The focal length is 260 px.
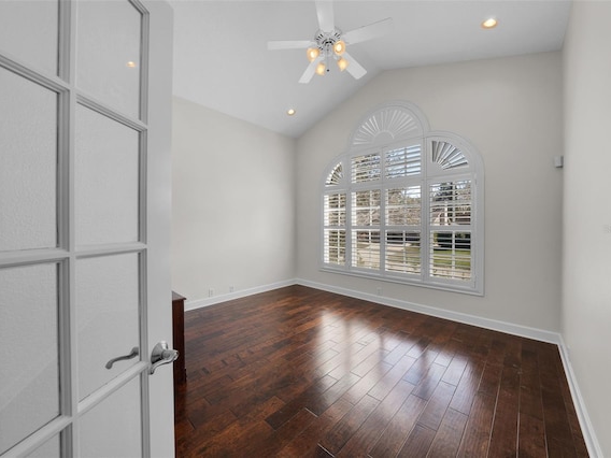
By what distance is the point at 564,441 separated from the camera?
164 cm

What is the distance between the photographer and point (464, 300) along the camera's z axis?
343cm

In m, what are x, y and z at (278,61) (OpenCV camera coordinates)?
(-0.36, -2.17, 3.41)

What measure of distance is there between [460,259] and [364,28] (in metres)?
2.85

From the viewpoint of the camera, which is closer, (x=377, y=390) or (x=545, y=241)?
(x=377, y=390)

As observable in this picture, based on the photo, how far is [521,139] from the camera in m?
3.07

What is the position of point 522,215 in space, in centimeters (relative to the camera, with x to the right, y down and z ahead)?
(246, -15, 308)

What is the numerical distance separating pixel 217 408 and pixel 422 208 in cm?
333

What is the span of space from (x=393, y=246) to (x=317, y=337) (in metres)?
1.89

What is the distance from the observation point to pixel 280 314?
12.0ft

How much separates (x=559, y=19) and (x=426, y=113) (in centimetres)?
141

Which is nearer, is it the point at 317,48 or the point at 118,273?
the point at 118,273

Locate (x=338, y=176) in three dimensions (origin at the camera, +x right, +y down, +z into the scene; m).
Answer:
(0.58, -0.94, 4.77)

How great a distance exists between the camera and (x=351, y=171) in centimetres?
455

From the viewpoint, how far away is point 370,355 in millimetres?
2585

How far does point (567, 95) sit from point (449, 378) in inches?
112

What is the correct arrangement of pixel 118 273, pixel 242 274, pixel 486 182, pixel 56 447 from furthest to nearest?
pixel 242 274
pixel 486 182
pixel 118 273
pixel 56 447

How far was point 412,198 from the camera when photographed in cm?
385

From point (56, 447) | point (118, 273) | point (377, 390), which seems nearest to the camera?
point (56, 447)

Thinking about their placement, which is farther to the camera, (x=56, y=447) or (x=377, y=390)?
(x=377, y=390)

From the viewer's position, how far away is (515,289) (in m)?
3.10

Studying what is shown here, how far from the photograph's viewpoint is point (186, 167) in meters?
3.72

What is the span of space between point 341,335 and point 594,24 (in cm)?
310
